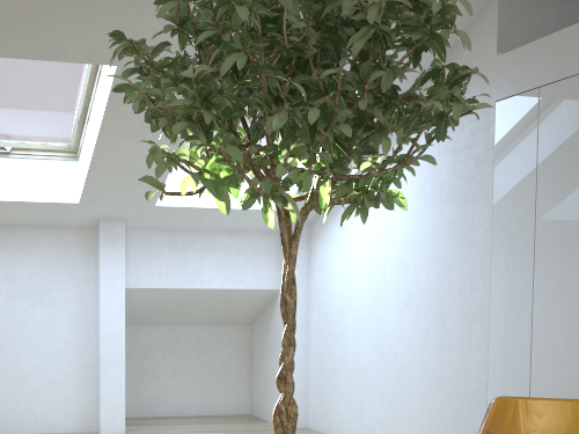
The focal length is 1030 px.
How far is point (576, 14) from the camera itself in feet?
20.5

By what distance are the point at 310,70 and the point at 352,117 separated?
0.43 feet

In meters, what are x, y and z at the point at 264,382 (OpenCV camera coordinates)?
(-0.22, 1.47, 9.09)

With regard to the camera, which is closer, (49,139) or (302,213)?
(302,213)

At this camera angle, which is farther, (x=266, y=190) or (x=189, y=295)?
(x=189, y=295)

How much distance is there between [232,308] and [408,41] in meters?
7.01

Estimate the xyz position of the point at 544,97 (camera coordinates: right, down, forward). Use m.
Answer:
(1.33, -0.61, 5.57)

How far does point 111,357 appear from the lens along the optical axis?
8.08 metres

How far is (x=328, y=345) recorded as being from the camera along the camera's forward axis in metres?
8.23

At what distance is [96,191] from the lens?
7.72 metres

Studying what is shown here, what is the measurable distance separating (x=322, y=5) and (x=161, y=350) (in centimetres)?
720

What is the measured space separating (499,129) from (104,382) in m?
3.81

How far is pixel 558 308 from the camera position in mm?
5315

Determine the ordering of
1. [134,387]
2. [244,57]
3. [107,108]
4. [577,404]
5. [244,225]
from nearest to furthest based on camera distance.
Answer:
1. [244,57]
2. [577,404]
3. [107,108]
4. [244,225]
5. [134,387]

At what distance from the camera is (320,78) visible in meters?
2.18

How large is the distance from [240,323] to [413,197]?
303cm

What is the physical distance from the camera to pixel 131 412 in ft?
29.9

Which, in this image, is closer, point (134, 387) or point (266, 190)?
point (266, 190)

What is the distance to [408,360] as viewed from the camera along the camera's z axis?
6899mm

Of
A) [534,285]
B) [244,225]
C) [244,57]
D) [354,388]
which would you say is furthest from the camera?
[244,225]

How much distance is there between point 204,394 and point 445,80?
747cm

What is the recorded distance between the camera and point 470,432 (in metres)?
6.08

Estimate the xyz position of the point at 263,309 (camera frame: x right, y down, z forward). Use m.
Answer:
(-0.23, 0.83, 9.18)
